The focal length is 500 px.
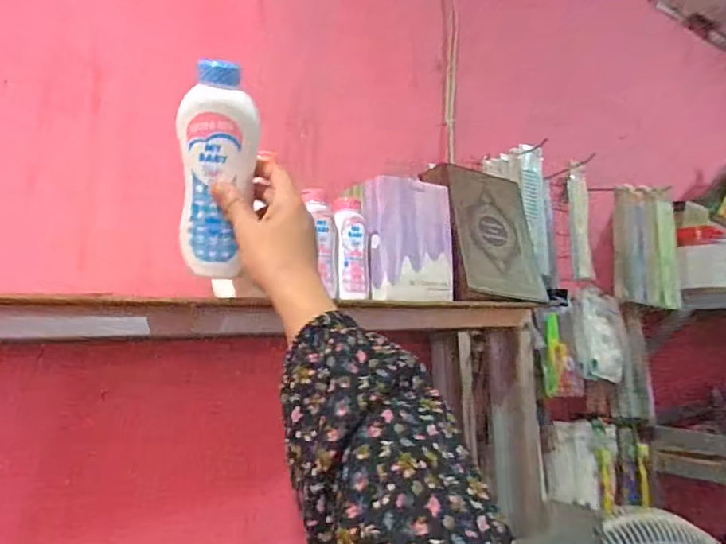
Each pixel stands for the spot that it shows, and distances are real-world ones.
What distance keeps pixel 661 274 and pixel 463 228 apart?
1.858 feet

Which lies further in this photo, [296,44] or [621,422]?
[621,422]

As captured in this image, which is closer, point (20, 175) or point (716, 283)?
point (20, 175)

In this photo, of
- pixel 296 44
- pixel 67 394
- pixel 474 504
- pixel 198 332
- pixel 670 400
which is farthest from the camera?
pixel 670 400

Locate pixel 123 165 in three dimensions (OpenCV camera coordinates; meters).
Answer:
(-0.313, -0.140, 0.659)

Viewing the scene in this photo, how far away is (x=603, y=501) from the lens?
1001 millimetres

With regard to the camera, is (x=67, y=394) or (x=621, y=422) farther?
(x=621, y=422)

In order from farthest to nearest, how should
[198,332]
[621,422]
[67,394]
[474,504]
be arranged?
[621,422] → [67,394] → [198,332] → [474,504]

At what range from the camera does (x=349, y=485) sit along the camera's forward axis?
27.2 cm

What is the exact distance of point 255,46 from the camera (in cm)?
81.1

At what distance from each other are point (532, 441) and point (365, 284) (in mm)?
395

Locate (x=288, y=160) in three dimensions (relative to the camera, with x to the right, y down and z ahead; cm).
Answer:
(-12.0, -18.0, 81.2)

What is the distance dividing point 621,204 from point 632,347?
12.19 inches

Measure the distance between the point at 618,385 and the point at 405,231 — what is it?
0.74 metres

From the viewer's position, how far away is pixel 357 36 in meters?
0.90

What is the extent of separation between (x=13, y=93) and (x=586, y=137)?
70.25 inches

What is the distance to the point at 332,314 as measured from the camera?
0.34 m

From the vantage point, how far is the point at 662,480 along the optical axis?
1233mm

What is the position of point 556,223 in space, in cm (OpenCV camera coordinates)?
(46.0, -11.7, 120.2)

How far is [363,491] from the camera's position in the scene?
26.6cm

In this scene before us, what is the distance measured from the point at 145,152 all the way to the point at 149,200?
0.06 m

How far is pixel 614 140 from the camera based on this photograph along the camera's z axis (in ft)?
5.83

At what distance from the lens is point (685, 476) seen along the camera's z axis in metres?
1.17
